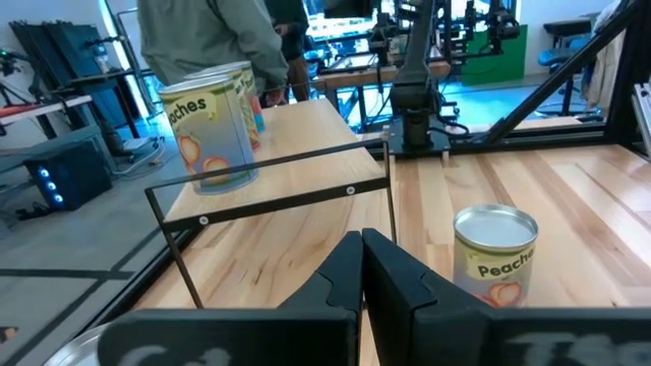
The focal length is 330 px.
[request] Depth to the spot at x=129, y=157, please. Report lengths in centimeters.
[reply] 356.1 cm
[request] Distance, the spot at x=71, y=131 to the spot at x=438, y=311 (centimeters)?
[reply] 428.8 cm
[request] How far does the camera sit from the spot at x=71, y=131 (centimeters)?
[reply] 336.1 cm
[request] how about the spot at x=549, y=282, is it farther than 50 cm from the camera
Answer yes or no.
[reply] no
